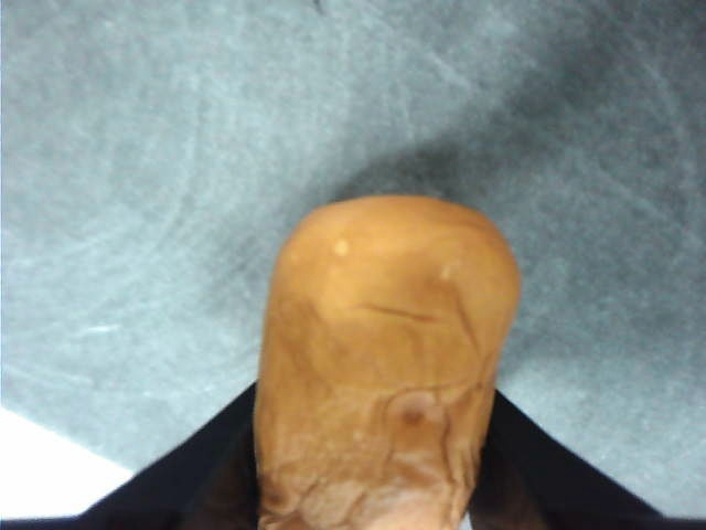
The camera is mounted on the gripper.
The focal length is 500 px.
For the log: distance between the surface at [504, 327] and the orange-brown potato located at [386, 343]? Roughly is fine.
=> About 0.02 metres
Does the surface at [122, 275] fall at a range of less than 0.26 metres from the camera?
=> Yes
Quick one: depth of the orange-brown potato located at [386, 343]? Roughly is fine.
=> About 0.08 metres
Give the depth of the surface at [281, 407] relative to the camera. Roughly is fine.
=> About 0.08 metres
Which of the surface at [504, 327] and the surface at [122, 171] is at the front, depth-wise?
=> The surface at [504, 327]
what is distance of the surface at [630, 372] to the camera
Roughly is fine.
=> About 0.13 metres
